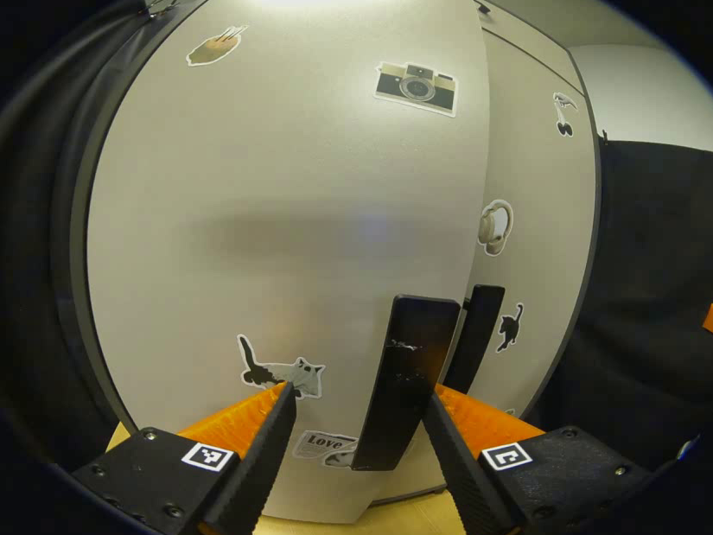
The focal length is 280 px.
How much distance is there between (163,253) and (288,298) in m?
0.06

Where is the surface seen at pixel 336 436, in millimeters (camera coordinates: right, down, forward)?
(-13, 118, 140)

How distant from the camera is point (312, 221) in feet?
0.36

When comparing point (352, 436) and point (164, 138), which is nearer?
point (164, 138)

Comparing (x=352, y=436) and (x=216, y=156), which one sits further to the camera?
(x=352, y=436)

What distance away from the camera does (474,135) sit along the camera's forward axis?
108mm

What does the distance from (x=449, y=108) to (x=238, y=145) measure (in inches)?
3.81

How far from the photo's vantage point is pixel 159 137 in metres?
0.09

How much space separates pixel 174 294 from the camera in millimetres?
110

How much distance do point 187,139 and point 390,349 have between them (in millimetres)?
139

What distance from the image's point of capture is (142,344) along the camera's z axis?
0.11 metres

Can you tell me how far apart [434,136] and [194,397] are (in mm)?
198

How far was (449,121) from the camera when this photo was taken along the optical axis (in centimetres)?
10.5

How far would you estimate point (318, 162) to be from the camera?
105mm

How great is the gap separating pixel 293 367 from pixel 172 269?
7.8 centimetres

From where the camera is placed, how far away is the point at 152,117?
0.09m

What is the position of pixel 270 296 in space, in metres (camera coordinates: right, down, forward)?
(-0.037, 0.014, 0.115)

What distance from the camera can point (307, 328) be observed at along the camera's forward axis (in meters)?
0.12

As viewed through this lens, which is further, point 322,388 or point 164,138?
point 322,388

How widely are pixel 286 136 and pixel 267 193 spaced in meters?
0.03

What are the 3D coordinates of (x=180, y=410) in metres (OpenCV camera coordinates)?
(-0.111, 0.102, 0.125)
